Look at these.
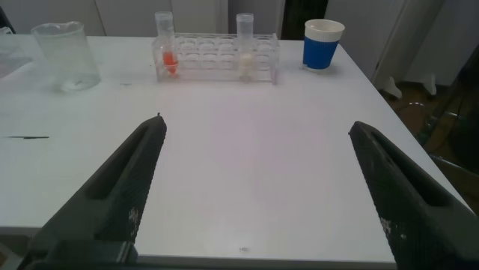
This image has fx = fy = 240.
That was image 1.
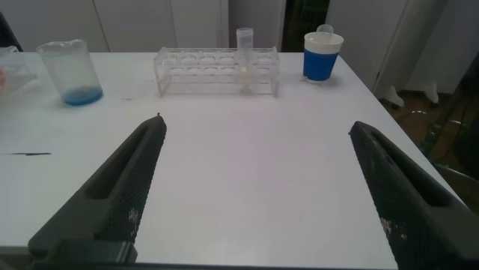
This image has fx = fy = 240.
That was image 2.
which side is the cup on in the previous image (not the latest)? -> Right
